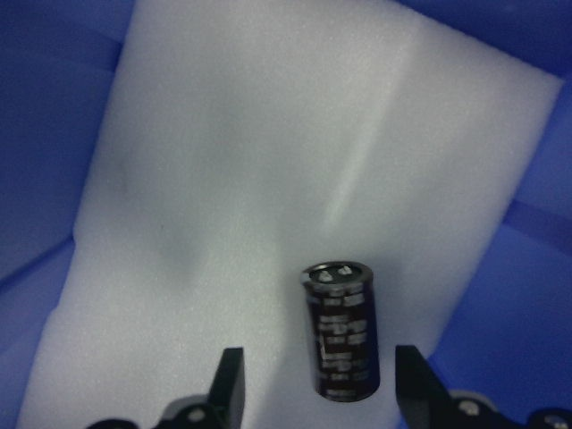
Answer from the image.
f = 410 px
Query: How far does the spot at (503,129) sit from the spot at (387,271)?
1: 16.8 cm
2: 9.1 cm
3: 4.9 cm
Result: 2
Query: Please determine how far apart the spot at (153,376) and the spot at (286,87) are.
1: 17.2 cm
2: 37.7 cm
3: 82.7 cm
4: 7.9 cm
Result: 1
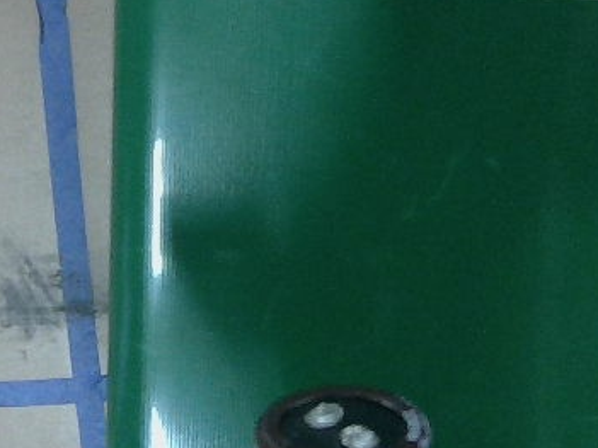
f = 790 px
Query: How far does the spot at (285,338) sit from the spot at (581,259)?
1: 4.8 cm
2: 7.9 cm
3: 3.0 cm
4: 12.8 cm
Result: 2
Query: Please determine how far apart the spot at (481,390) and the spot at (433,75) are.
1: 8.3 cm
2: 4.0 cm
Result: 1
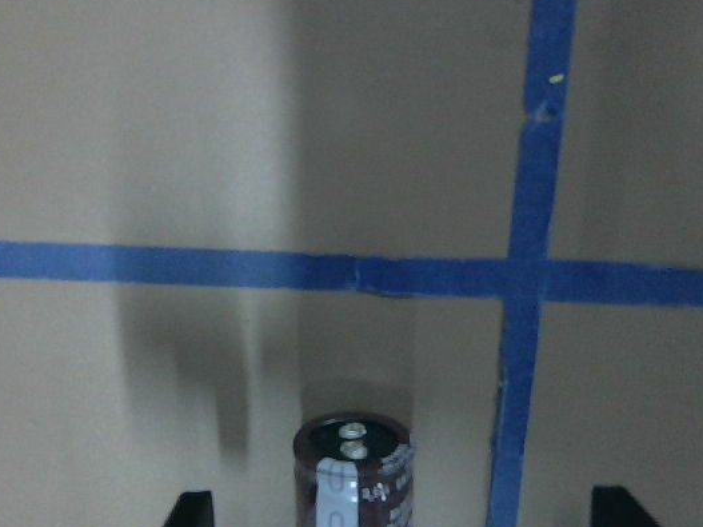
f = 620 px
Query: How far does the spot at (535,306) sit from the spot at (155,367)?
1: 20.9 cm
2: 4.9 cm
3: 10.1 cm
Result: 3
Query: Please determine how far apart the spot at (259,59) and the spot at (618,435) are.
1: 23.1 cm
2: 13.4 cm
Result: 2
